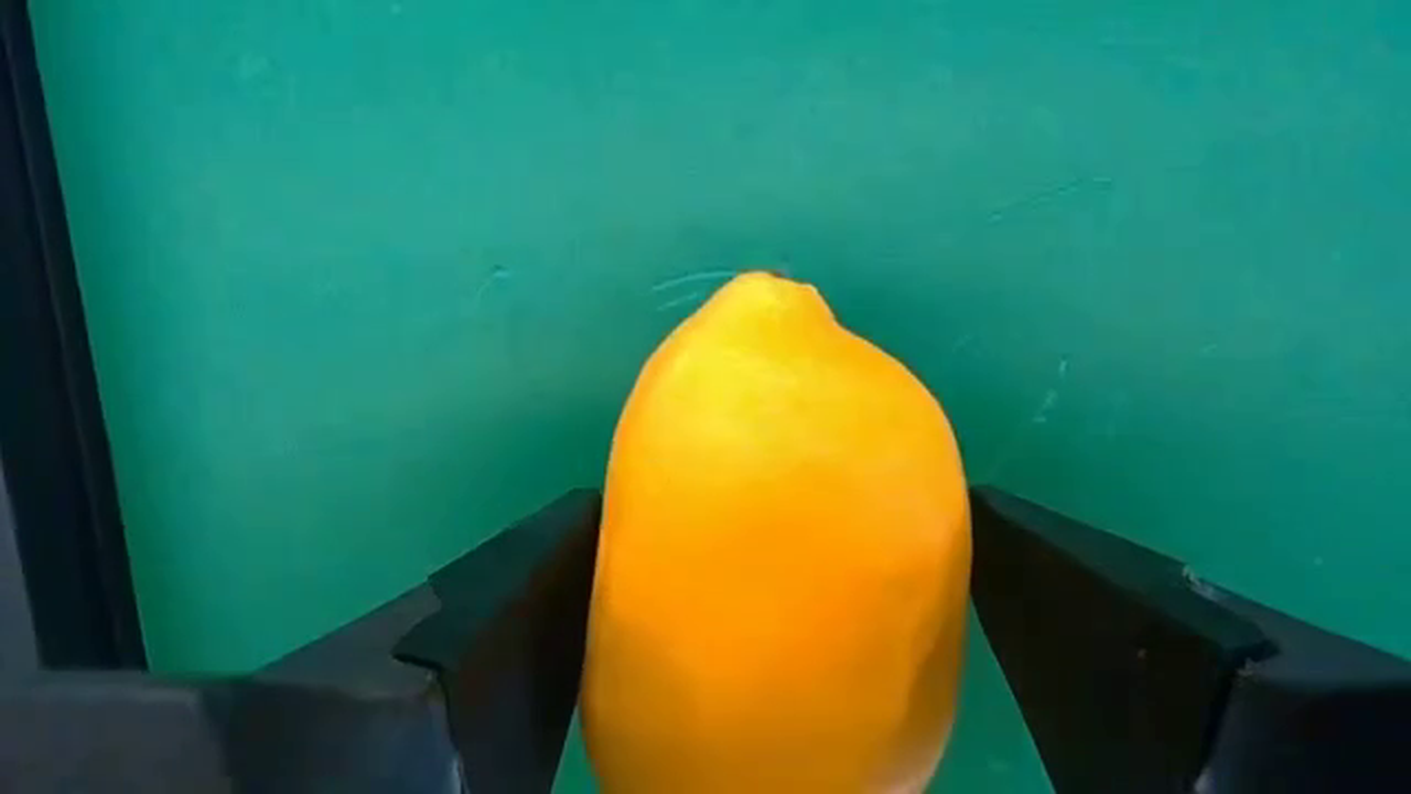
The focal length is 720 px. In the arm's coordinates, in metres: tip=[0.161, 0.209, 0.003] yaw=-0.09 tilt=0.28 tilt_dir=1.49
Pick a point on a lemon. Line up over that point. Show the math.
Lemon: at (770, 550)
Going straight down, the gripper lands at: (777, 529)
Gap right in the picture ≈ -0.003 m
Gap up in the picture ≈ 0.005 m, ignoring height (the point only appears below the landing spot because of the viewpoint)
Picture right, in the arm's axes = (cos(yaw), sin(yaw)) = (cos(-0.09), sin(-0.09)) = (0.996, -0.090)
Picture up, in the arm's axes = (-sin(yaw), cos(yaw)) = (0.090, 0.996)
Move = gap right · picture right + gap up · picture up = -0.003 · (0.996, -0.090) + 0.005 · (0.090, 0.996) = (-0.003, 0.005) m
Goal = tip + move = (0.161, 0.209) + (-0.003, 0.005) = (0.158, 0.214) m
Distance to move = √((-0.003)² + 0.005²) = 0.006 m
Lined up to begin with (within 0.02 m)? 0.006 < 0.02, so yes
